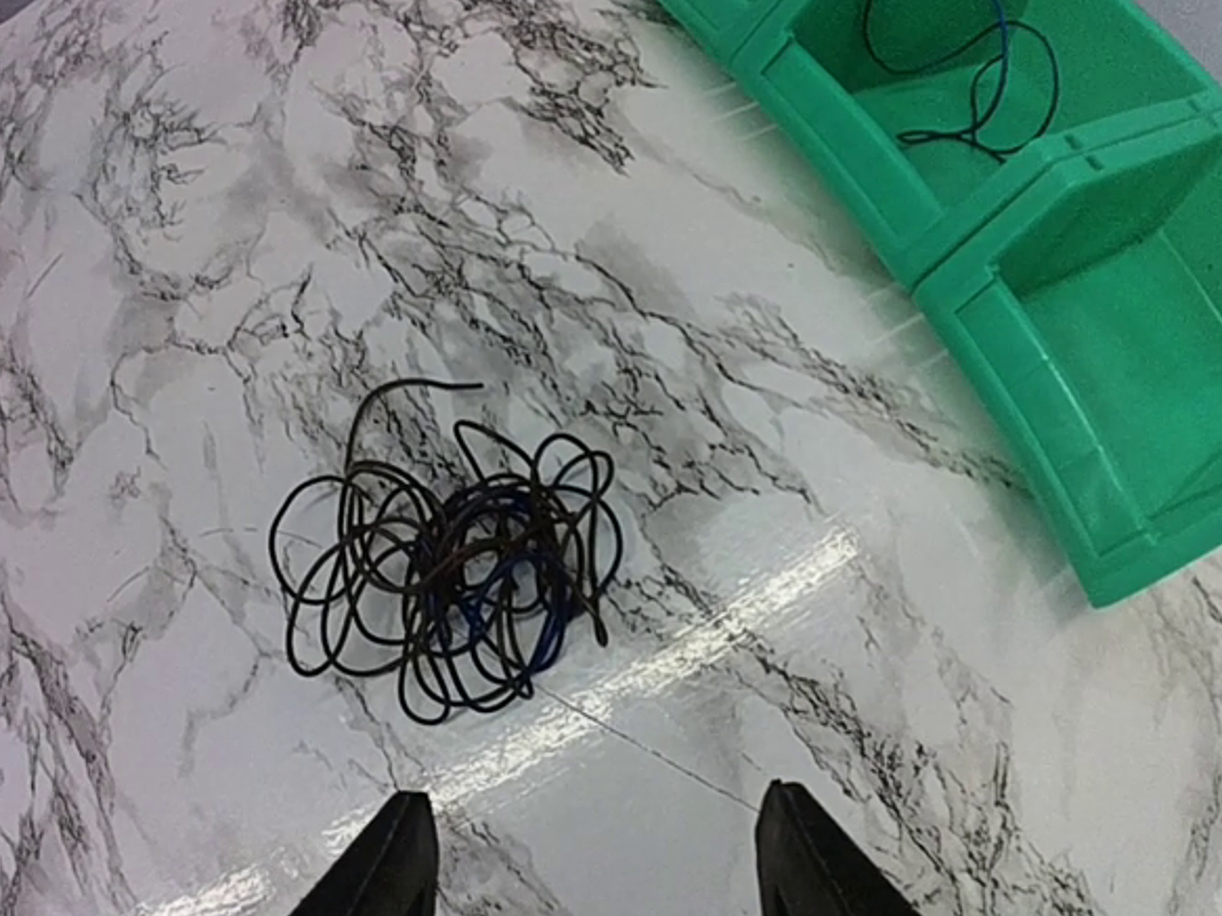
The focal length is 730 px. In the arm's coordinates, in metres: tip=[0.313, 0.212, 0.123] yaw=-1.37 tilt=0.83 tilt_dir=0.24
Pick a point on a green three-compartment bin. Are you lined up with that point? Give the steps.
Green three-compartment bin: at (1097, 271)
Spot straight below the gripper: (613, 776)
Error right in the picture ≈ 0.210 m
Error up in the picture ≈ 0.177 m
Picture right, in the arm's axes = (cos(yaw), sin(yaw)) = (cos(-1.37), sin(-1.37)) = (0.199, -0.980)
Picture up, in the arm's axes = (-sin(yaw), cos(yaw)) = (0.980, 0.199)
Move = error right * picture right + error up * picture up = 0.210 * (0.199, -0.980) + 0.177 * (0.980, 0.199) = (0.215, -0.171) m
New position = tip + move = (0.313, 0.212) + (0.215, -0.171) = (0.528, 0.041) m
Distance to move = sqrt(0.215^2 + (-0.171)^2) = 0.275 m
Lined up (within 0.02 m)? 0.275 >= 0.02, so no
